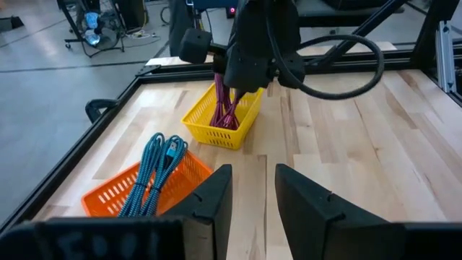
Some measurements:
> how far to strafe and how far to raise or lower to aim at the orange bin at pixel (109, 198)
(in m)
left by 0.190 meters; down by 0.149 meters
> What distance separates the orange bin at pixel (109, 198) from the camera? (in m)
~0.335 meters
